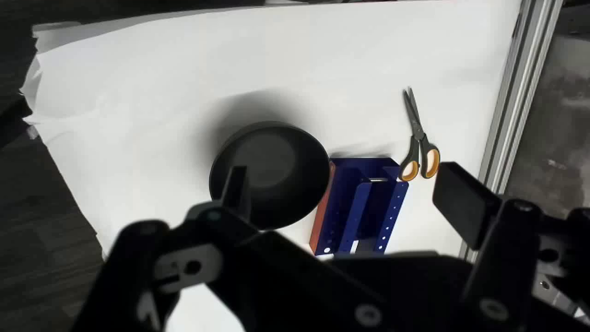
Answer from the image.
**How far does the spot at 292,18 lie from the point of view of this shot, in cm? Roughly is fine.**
43 centimeters or so.

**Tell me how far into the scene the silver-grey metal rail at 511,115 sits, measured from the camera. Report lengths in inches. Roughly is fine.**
Roughly 26 inches from the viewpoint.

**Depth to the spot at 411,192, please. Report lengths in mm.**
I'd estimate 680 millimeters.

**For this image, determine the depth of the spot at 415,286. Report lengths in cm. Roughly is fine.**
Maybe 8 centimeters.

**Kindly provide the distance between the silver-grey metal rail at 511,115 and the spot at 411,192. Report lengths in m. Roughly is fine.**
About 0.24 meters.

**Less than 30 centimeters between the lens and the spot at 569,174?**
No.

